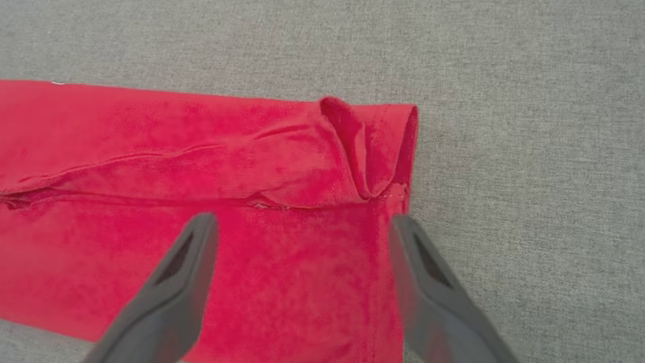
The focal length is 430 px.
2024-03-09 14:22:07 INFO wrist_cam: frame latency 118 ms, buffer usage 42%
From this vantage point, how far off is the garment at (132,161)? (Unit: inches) ~9.1 inches.
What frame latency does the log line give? The log line gives a frame latency of 118 ms.
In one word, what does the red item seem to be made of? Fabric
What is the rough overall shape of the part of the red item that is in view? The part of the red item in view is roughly rectangular.
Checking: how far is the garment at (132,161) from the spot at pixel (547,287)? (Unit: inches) ~8.2 inches.
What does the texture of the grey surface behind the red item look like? The grey surface has a fine, speckled texture that looks woven.
